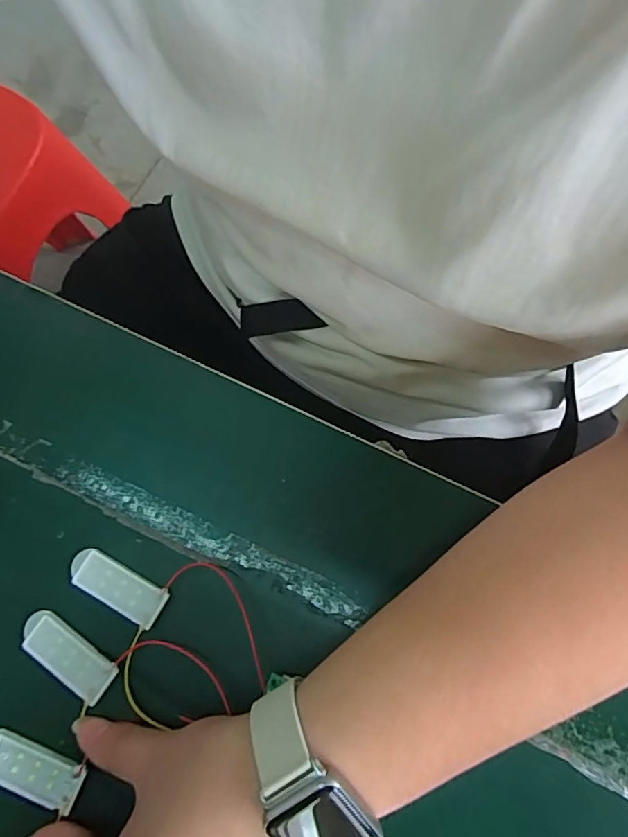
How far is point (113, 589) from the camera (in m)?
0.275
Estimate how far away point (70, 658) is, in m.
0.265
